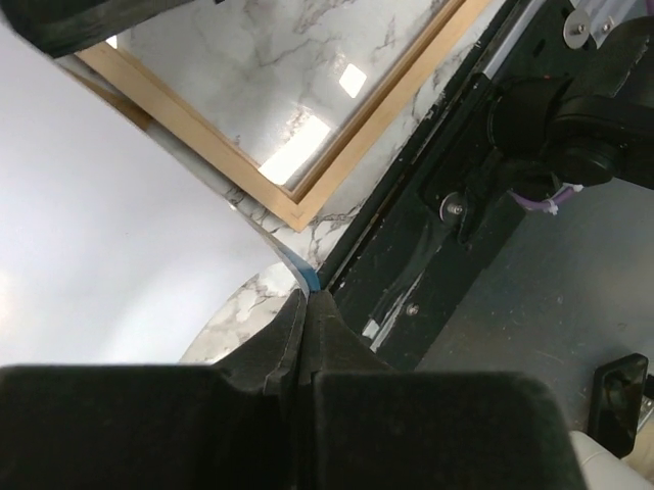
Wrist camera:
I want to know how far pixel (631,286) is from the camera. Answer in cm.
~47.9 cm
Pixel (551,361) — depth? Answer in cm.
~46.5 cm
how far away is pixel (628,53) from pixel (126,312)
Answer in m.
~0.343 m
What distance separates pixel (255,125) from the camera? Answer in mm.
~269 mm
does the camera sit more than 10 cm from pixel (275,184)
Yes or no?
yes
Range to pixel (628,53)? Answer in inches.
~8.6 in
